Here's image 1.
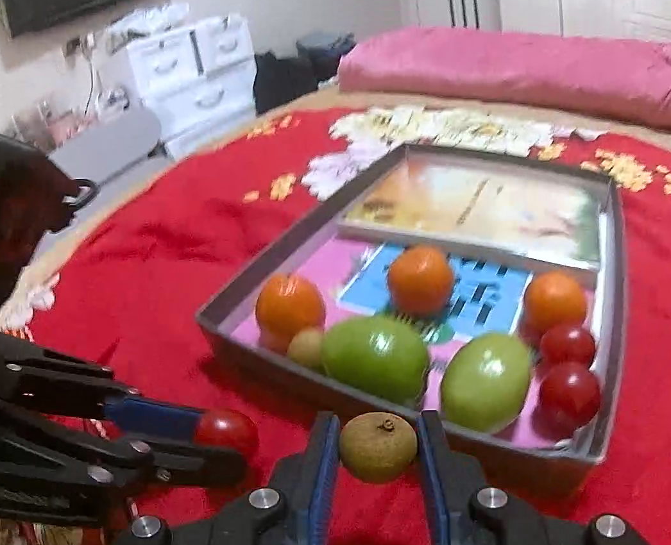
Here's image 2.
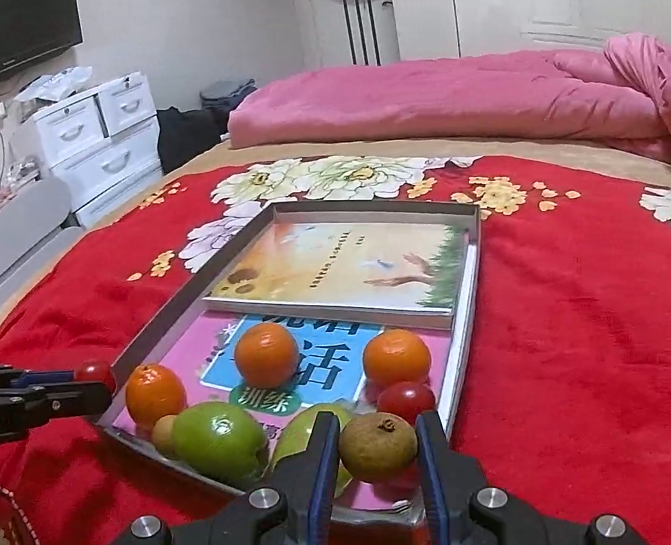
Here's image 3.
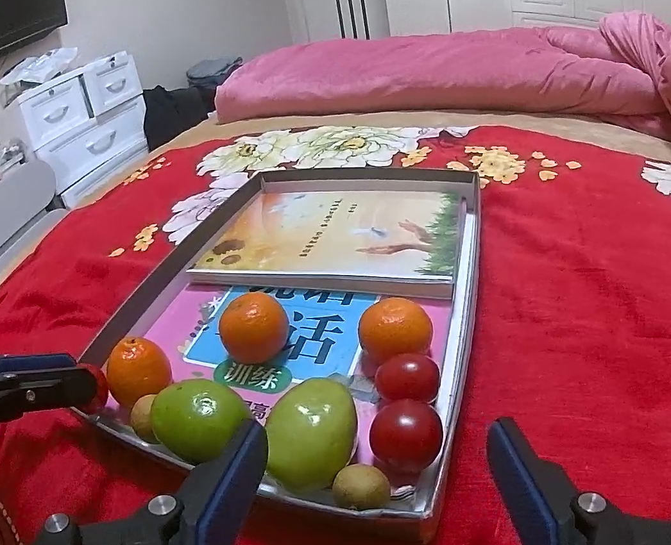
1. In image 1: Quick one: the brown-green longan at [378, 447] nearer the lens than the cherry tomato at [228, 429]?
Yes.
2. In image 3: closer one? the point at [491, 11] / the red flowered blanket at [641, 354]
The red flowered blanket at [641, 354].
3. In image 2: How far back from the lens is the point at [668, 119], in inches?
About 16.7 inches.
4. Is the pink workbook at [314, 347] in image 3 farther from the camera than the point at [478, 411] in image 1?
Yes.
